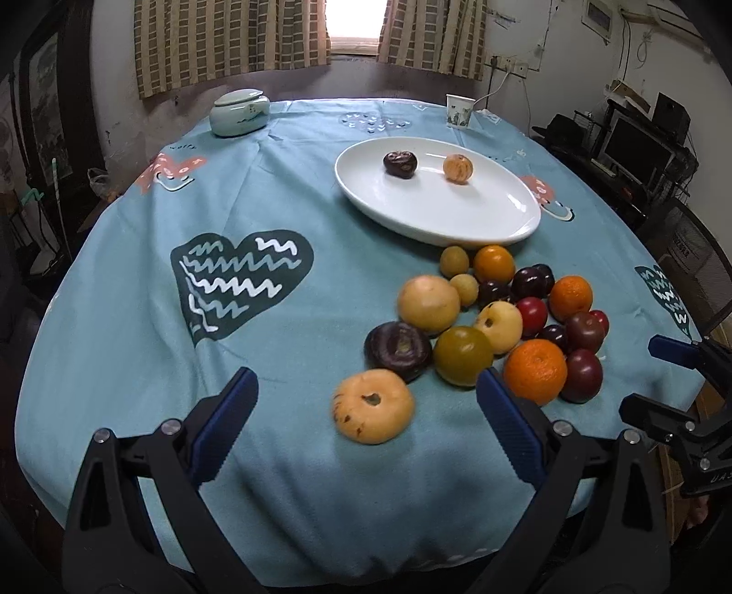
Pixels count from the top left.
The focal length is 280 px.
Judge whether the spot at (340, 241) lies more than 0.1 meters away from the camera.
Yes

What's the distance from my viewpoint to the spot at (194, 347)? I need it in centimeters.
16.2 centimeters

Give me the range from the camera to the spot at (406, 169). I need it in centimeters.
33.5 centimeters

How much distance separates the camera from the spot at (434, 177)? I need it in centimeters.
35.7 centimeters

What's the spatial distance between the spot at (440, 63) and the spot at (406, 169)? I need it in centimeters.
89.5 centimeters

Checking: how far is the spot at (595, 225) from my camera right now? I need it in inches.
13.3 inches

